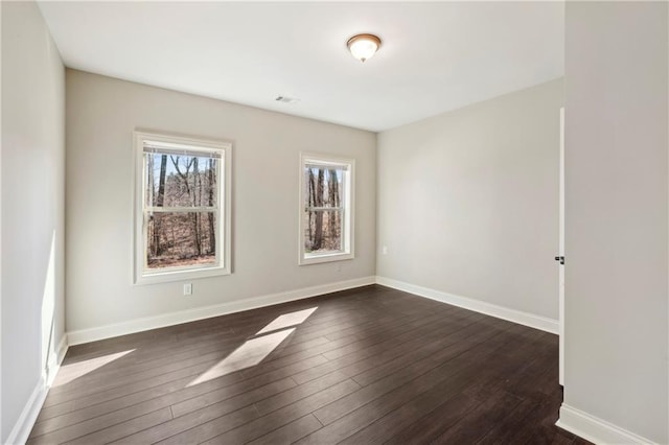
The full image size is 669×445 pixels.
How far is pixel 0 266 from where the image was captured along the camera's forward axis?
1.47 metres

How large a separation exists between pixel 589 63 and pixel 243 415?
2.91 meters

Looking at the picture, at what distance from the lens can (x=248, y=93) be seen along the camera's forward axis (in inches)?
140

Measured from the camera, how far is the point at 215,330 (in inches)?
130

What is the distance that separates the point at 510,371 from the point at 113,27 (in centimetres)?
408

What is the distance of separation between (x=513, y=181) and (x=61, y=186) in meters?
4.63

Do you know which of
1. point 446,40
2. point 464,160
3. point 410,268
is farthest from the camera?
point 410,268

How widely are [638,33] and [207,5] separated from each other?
2.51m

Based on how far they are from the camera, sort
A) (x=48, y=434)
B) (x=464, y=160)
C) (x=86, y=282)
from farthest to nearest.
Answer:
(x=464, y=160) > (x=86, y=282) > (x=48, y=434)

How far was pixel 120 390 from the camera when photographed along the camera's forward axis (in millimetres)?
2197

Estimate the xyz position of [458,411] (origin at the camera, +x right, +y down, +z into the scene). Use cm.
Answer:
(80, 122, 198)

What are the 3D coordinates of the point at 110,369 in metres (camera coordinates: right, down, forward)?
(-1.83, 1.20, 2.49)

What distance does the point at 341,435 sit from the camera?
1.76 metres

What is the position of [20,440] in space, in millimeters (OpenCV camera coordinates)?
(-1697, 1178, 1652)

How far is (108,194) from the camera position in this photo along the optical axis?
3107 millimetres

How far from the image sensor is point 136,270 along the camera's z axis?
3.25m

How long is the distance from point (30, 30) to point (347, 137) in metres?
3.75

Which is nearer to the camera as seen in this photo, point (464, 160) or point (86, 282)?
point (86, 282)

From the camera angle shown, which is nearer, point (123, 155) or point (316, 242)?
point (123, 155)

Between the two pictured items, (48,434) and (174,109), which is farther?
(174,109)

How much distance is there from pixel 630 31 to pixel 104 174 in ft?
13.7

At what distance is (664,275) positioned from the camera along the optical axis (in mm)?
1495

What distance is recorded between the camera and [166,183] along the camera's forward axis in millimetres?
3537
